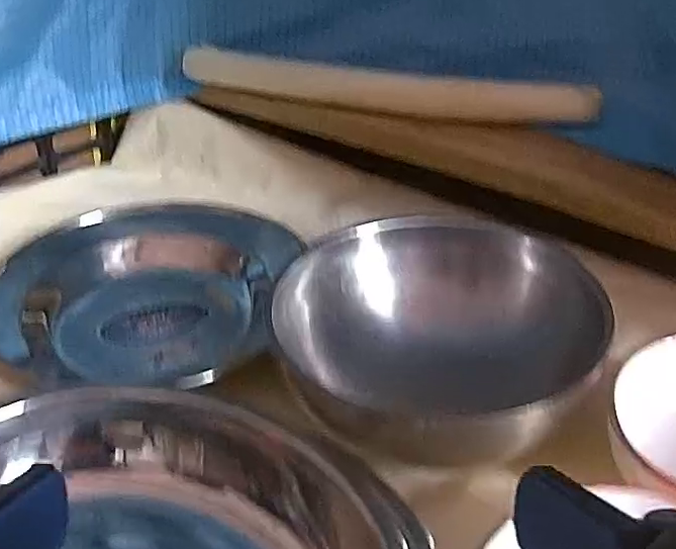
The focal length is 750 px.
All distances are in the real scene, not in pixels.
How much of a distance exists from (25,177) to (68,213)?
61mm

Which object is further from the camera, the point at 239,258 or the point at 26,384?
the point at 239,258

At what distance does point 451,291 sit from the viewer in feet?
0.99

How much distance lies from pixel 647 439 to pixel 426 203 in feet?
0.61

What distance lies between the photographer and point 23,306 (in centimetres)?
32.9

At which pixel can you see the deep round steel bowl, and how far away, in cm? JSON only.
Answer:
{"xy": [443, 334], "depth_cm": 29.2}

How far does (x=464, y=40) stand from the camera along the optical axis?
1.270ft

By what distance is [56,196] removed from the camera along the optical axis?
41.8 centimetres

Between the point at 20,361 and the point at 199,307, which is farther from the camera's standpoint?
the point at 199,307

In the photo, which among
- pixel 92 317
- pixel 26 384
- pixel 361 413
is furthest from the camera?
pixel 92 317

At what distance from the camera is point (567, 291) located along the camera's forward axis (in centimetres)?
28.0

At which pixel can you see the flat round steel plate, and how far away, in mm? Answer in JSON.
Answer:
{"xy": [136, 298], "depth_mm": 359}

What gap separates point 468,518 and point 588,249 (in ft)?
0.54

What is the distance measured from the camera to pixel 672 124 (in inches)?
12.76

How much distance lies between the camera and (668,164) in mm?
319

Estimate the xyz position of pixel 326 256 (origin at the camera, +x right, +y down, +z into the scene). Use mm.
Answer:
(-4, -7, 300)

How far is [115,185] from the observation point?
0.45 m

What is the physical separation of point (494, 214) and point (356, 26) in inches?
5.28

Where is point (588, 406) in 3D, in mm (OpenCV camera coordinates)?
(102, 53, 287)
